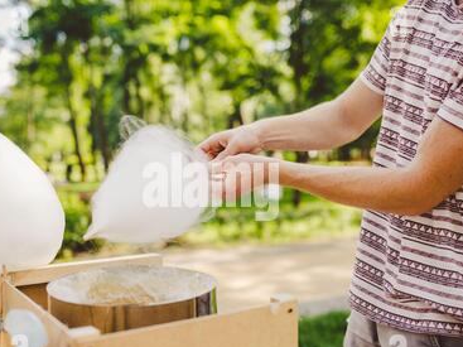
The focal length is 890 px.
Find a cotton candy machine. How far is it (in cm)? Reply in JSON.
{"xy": [131, 297], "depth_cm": 175.9}
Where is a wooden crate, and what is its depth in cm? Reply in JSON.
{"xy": [155, 342], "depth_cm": 147.6}
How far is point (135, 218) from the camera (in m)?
1.680
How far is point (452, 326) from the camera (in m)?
1.747
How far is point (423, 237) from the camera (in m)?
1.774
